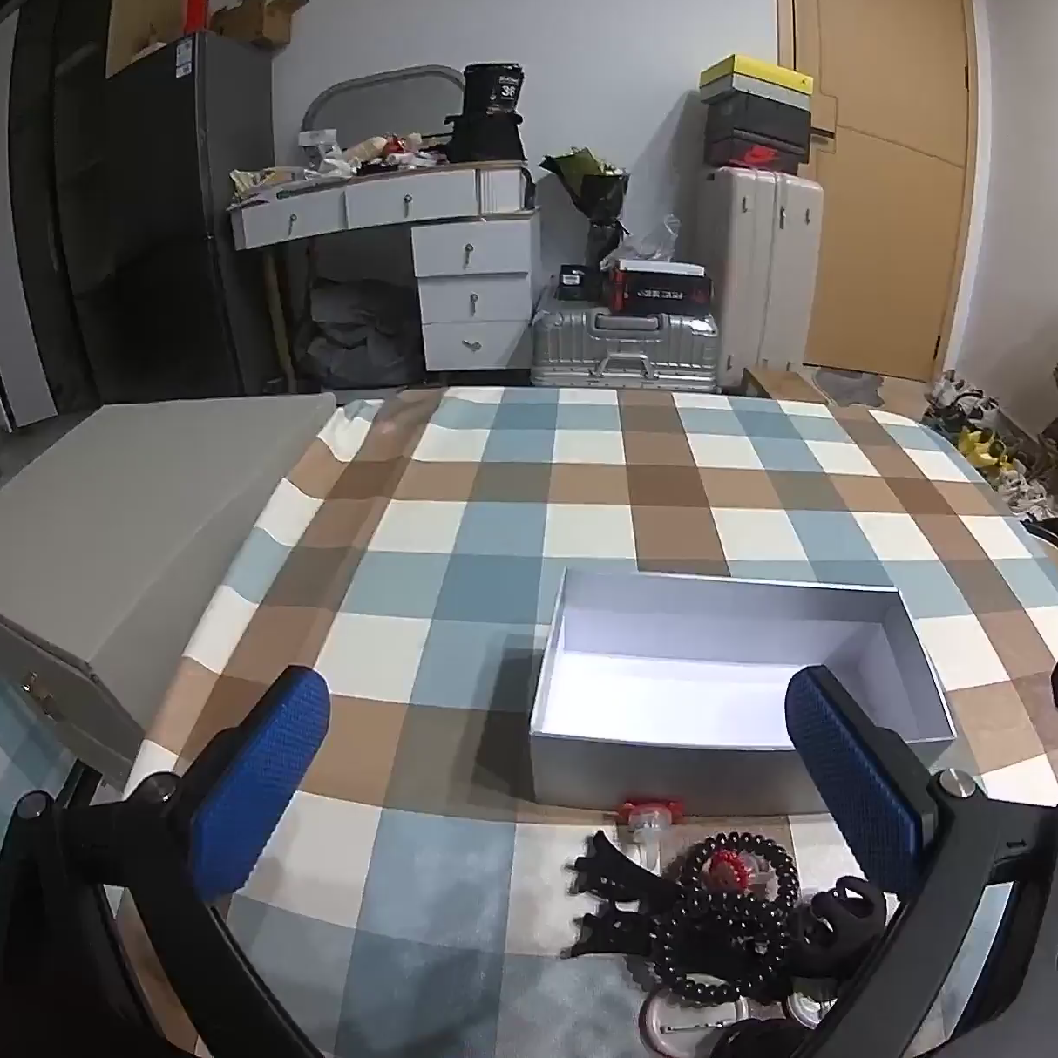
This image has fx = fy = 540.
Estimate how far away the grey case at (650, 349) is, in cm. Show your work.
Actual size ≈ 46.1 cm
Endpoints: (533, 345), (717, 352)
Size in pixels = √((717 − 533)² + (352 − 345)²) = 184 px
Distance = focal length × actual size / size in pixels = 540 × 46.1 / 184 = 135.3 cm
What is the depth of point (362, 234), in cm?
168.2
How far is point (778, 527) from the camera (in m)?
0.390
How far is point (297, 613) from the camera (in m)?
0.317
